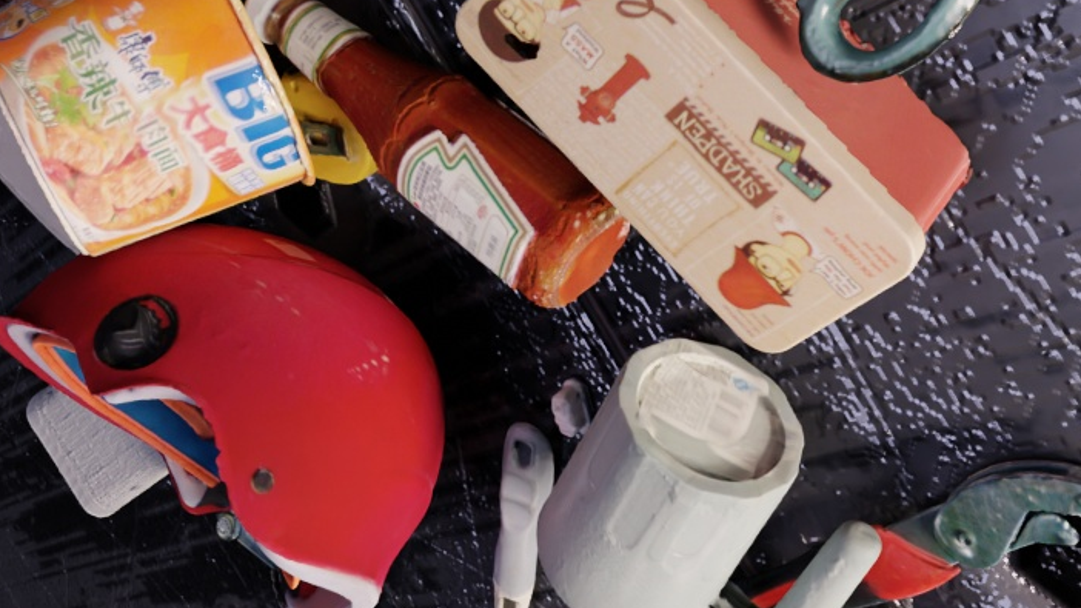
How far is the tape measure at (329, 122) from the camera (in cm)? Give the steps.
Edges: (299, 74), (351, 185)
Physical size ≈ 6.0 cm
Size in pixels = √((351 - 299)² + (185 - 74)²) = 123 px
Focal length ≈ 1410 px
Depth = focal length · physical size / size in pixels = 1410 · 6.0 / 123 = 68.8 cm
